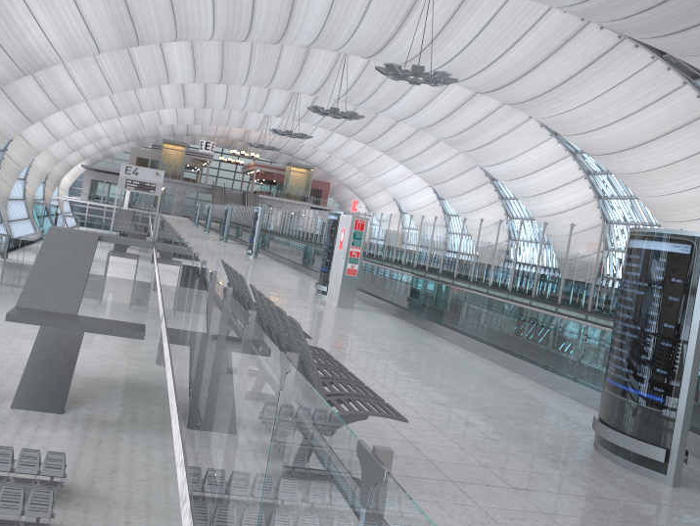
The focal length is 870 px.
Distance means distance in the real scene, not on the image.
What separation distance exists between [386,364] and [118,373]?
76.9 feet

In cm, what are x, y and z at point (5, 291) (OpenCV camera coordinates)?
(-1949, 161, 4872)

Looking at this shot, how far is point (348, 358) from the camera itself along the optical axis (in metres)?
10.2

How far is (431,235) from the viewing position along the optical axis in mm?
20821

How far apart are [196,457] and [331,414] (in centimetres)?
276

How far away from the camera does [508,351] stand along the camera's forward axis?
12150 mm

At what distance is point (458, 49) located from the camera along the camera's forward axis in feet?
154

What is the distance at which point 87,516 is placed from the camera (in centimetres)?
1740

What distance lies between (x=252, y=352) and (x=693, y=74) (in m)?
46.7

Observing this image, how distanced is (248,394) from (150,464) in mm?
19550

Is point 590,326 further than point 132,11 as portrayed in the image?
No

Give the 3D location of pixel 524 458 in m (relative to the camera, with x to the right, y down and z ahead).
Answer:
(1.29, 1.45, 6.57)

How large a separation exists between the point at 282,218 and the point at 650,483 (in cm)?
3768

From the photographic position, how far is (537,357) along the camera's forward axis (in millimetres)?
11277

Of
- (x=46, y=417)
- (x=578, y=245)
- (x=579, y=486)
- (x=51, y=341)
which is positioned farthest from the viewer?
(x=51, y=341)

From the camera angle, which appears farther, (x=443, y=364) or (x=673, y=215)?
(x=673, y=215)

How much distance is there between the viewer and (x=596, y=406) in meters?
9.55

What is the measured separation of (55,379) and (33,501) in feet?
34.8

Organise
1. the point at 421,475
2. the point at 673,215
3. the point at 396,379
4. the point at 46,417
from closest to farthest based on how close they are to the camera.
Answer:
the point at 421,475 → the point at 396,379 → the point at 46,417 → the point at 673,215

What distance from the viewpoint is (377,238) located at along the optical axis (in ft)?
83.3

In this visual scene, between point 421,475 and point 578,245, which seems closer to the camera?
point 421,475

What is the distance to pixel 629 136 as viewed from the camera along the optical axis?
50060mm

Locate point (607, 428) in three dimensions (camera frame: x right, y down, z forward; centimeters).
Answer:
(205, 132, 705)
